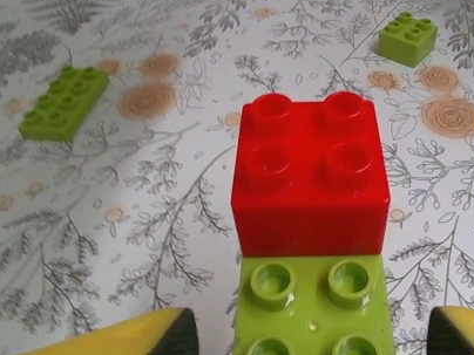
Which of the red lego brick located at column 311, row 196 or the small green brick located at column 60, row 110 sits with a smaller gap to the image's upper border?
the small green brick
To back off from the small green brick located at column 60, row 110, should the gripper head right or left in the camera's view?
right
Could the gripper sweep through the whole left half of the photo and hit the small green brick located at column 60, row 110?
yes
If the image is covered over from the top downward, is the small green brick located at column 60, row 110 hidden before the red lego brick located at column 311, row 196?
yes
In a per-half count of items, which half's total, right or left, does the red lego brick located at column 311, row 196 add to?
right
